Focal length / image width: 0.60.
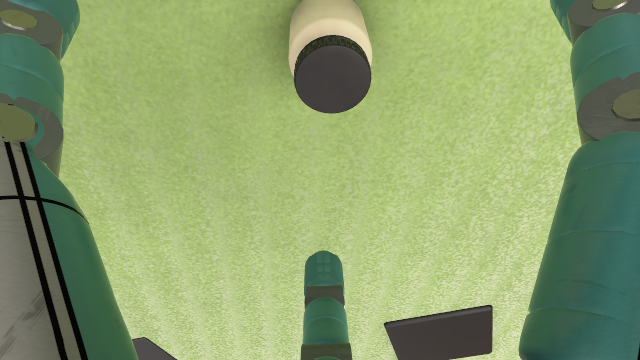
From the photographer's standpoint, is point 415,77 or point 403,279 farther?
point 403,279

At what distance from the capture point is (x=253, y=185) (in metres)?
0.407

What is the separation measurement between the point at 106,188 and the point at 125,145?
67 millimetres

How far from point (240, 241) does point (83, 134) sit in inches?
7.93

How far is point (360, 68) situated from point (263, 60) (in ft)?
0.351

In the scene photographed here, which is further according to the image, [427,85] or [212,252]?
[212,252]

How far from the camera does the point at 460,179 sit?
0.411 meters

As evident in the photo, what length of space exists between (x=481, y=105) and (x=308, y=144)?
15.9cm

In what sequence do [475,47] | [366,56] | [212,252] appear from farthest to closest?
[212,252]
[475,47]
[366,56]

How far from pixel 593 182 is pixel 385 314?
1.929 ft

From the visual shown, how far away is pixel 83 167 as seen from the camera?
1.255 feet

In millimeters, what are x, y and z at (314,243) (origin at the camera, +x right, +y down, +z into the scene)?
(-7, 77, 478)

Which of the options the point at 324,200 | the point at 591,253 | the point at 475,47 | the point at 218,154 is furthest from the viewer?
the point at 324,200

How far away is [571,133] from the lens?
0.373m

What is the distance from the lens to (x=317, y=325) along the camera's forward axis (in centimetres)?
14.7

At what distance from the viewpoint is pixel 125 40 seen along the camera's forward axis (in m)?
0.297

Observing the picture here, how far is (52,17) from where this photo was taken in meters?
0.091

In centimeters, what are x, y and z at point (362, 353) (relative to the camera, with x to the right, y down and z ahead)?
(7.6, 31.2, 70.5)

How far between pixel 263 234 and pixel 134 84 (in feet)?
0.714

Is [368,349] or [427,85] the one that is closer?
[427,85]

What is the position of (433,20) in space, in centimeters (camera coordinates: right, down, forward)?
(8.5, -12.0, 29.4)

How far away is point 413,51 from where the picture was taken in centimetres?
31.1

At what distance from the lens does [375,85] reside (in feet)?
1.085
